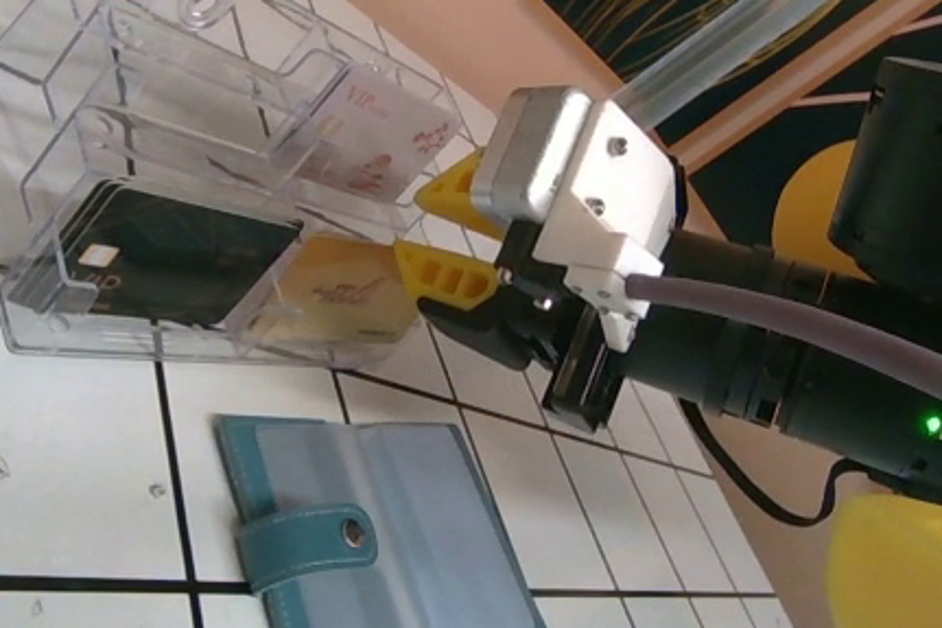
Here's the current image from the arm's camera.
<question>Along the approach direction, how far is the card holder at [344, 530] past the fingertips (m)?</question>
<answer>0.139 m.</answer>
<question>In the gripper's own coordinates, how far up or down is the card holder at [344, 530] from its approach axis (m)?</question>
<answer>Down: 0.144 m.</answer>
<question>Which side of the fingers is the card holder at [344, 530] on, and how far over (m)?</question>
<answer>Left: 0.018 m.</answer>
